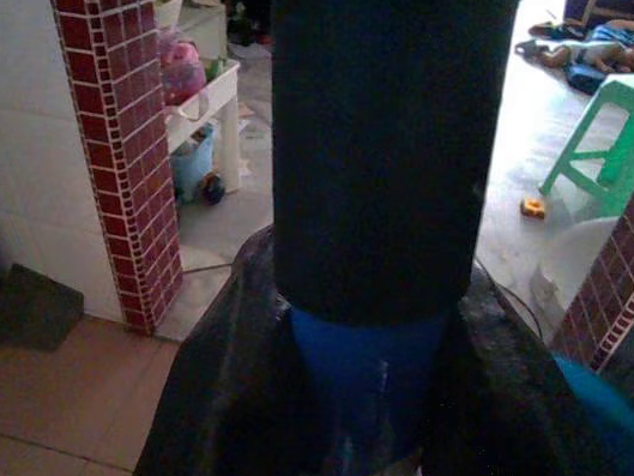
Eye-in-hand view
How far back from the spot at [167, 188] is the spot at [560, 284] along the optical axis? Answer in m.
=> About 0.171 metres.
Guess how far the spot at [358, 464] is from the lens. Answer in m.
=> The depth is 0.071 metres.
Is the spot at [18, 108] or the spot at [89, 308] the nearer one?
=> Looks like the spot at [18, 108].
Estimate the distance that separates the spot at [358, 464] and the spot at [603, 366]. Answer in m.
=> My estimate is 0.934 metres.
Is the gap between the camera and the spot at [146, 6] smaller than 0.4 metres? Yes or no?
=> No
